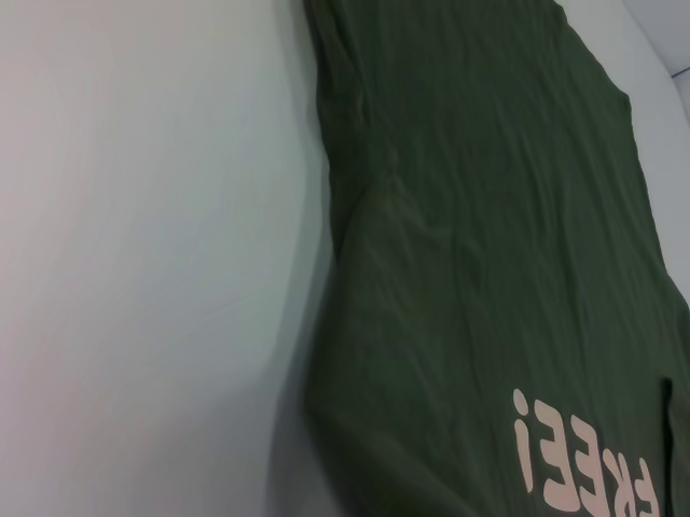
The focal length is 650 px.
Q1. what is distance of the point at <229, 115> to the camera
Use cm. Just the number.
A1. 23.9

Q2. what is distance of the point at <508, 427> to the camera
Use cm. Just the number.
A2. 30.7

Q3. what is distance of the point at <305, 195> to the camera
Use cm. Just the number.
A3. 25.6

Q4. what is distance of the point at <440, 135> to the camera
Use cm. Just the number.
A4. 36.4

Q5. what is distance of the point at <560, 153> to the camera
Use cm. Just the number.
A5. 51.3

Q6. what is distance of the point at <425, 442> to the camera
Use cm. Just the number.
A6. 24.0

